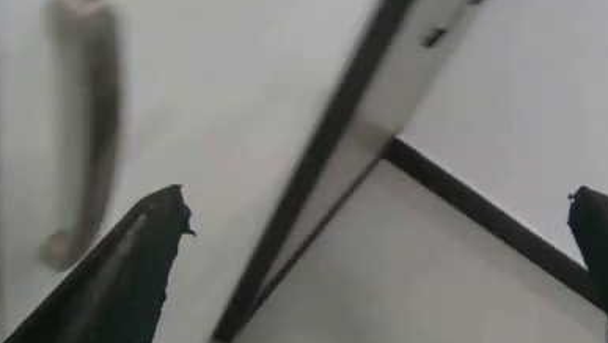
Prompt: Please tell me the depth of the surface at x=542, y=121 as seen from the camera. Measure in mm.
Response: 1005 millimetres.

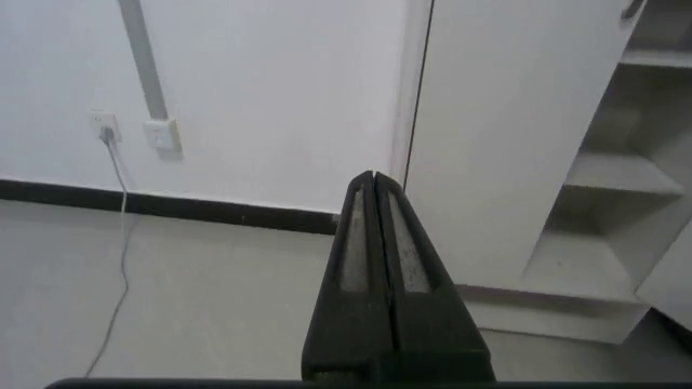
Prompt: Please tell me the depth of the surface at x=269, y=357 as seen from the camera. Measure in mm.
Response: 556 millimetres.

